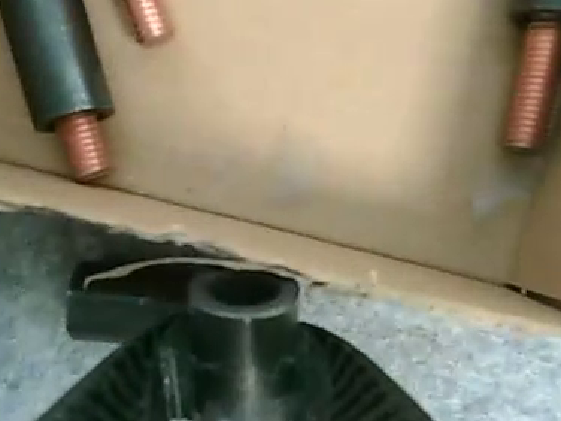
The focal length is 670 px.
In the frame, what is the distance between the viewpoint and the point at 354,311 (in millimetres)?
162

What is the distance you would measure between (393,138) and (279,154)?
2.7 cm

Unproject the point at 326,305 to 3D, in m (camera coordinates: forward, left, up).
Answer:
(0.162, -0.011, -0.023)

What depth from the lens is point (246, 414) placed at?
0.11 metres

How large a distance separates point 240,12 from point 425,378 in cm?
9.8

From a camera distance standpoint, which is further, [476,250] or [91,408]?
[476,250]

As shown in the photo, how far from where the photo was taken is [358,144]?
0.528 ft

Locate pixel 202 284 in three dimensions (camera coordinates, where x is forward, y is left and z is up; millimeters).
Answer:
(117, 14, -13)

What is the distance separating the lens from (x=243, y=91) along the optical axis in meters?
0.16

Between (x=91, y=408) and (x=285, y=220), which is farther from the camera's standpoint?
(x=285, y=220)

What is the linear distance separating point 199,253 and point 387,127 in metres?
0.05

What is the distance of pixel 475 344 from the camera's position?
0.16 metres

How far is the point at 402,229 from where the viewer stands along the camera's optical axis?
0.527ft

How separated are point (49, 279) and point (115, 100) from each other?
0.05m

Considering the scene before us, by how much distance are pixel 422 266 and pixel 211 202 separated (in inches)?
2.08

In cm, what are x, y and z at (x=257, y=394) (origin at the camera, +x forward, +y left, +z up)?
(11.2, 0.4, -3.1)

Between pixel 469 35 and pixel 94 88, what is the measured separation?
0.09 meters

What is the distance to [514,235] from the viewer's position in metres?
0.16

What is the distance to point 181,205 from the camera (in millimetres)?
162

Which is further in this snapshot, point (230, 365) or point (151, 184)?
point (151, 184)

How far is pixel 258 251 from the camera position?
0.11 metres
